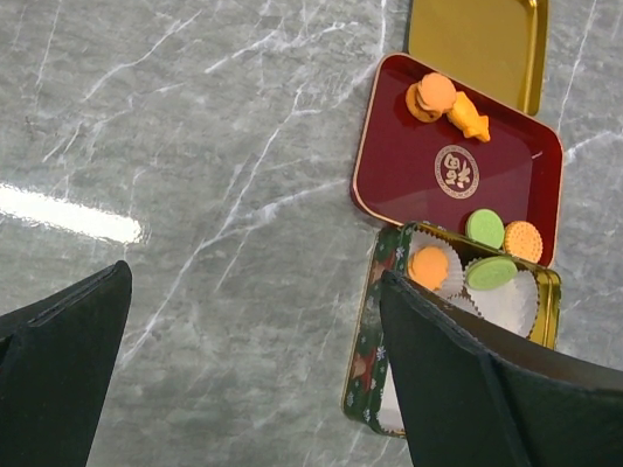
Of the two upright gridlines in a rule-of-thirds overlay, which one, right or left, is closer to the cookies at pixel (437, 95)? Right.
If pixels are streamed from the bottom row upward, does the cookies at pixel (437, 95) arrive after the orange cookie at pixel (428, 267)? Yes.
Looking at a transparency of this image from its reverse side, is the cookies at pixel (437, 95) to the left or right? Left.
